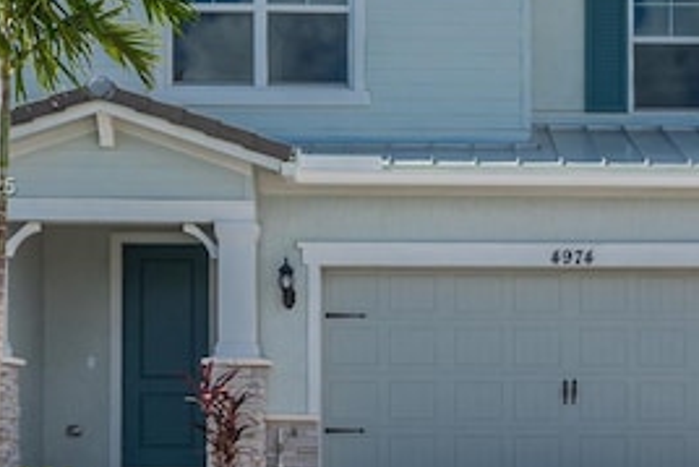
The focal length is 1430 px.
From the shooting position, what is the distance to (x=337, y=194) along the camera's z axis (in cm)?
1359

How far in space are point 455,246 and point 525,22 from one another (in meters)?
2.56

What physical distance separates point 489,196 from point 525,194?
13.8 inches

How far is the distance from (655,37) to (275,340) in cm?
534

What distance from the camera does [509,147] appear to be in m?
14.3

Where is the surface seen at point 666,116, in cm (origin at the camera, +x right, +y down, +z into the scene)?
(342, -127, 1513)

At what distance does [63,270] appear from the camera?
14.9 m

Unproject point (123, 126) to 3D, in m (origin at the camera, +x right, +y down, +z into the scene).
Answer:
(-2.03, -0.98, 13.26)

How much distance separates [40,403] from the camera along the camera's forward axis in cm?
1487

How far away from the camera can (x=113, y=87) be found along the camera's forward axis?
1306 cm

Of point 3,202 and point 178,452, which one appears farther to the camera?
point 178,452

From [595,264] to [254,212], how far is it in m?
3.26

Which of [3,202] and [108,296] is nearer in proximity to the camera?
[3,202]

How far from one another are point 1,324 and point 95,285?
4.22 meters

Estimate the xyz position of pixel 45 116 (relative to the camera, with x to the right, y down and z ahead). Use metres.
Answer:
(-2.69, -1.06, 13.14)

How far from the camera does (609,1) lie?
49.8ft

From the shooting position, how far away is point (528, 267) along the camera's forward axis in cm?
1359

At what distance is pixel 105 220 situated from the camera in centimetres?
1340

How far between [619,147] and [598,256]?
4.52 feet

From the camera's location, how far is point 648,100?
1524cm
